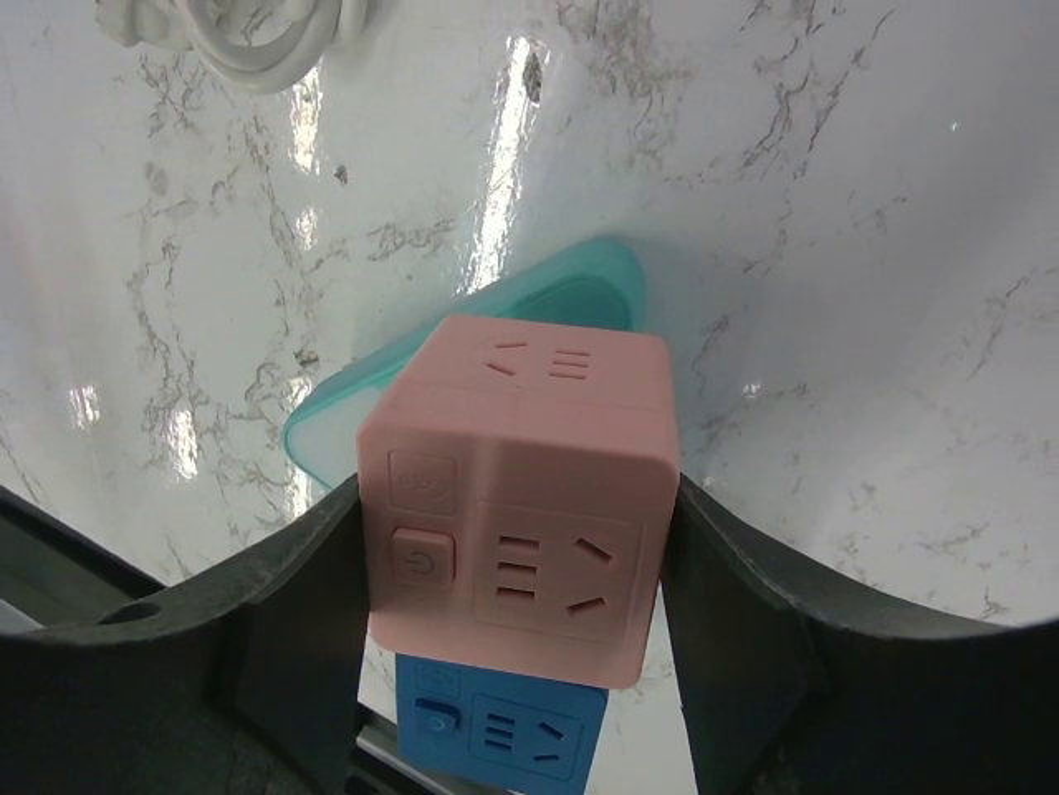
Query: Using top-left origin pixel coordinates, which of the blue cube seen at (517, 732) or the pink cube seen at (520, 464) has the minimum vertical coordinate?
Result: The pink cube
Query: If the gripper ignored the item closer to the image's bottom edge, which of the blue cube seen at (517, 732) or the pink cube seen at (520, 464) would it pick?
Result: The pink cube
